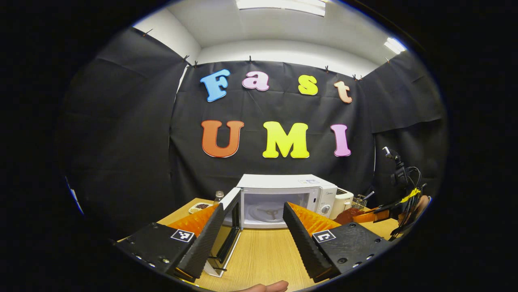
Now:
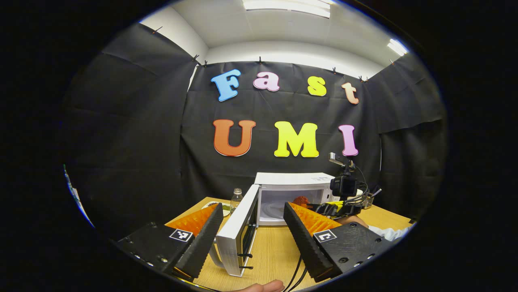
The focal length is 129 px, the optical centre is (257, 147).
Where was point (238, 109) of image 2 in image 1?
[227, 110]
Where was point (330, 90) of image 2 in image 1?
[321, 89]
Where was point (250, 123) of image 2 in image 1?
[238, 123]
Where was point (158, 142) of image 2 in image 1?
[148, 144]
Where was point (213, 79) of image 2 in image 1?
[202, 80]
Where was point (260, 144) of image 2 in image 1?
[248, 144]
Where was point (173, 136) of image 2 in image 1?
[163, 138]
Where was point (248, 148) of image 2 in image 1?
[236, 149]
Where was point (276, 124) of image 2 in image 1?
[264, 124]
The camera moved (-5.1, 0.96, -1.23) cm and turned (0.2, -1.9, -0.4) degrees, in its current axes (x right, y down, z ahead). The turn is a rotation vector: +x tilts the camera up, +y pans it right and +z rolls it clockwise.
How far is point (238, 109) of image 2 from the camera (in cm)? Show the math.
Same point in image 1: (227, 110)
Lens distortion: too large to triangulate
Depth: about 90.3 cm
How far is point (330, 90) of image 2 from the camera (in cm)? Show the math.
Same point in image 1: (321, 89)
Lens distortion: too large to triangulate
Depth: about 92.8 cm
